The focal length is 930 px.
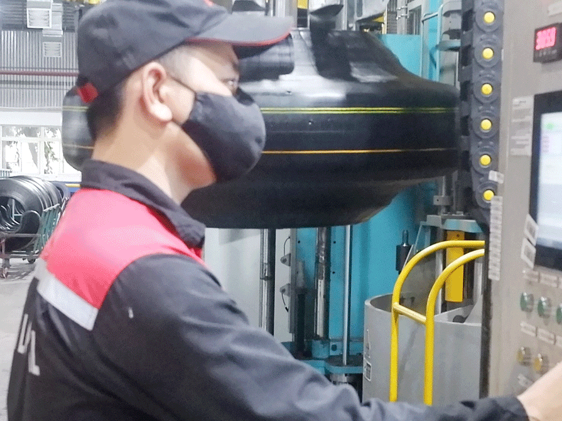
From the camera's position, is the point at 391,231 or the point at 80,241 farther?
the point at 391,231

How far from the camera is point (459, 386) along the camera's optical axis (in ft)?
9.70

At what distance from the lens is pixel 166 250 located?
4.25ft

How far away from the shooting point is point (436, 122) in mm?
2872

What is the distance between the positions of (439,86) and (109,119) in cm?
166

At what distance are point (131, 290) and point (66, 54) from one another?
82.0 ft

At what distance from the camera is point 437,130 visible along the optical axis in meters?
2.87

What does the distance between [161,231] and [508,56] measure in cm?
80

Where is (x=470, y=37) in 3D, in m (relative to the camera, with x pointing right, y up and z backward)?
(0.44, 0.40, -2.13)

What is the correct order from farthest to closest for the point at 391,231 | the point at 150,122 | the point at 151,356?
1. the point at 391,231
2. the point at 150,122
3. the point at 151,356

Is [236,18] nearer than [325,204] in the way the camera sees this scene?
Yes

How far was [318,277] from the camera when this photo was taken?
4.42 metres

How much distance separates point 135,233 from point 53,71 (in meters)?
24.7

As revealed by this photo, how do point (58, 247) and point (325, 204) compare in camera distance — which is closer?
point (58, 247)

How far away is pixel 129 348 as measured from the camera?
1258 millimetres

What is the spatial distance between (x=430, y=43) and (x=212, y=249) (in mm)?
1669

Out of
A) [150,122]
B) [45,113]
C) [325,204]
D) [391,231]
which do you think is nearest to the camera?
[150,122]

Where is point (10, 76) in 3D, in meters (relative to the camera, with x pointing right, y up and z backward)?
(-7.33, 3.65, -25.21)

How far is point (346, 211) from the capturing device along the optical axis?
9.90ft

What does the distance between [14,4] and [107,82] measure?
25075 millimetres

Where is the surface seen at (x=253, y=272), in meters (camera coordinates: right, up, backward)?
(-0.14, -0.33, -4.99)

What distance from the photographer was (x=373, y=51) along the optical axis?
9.82ft

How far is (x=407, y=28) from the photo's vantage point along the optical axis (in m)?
5.93
